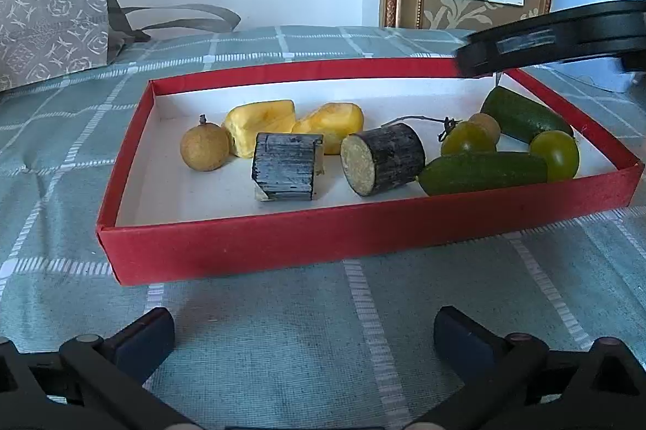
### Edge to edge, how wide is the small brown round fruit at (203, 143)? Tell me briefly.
Best guess: 2.9 cm.

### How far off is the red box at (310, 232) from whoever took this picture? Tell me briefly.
That's 17.0 cm.

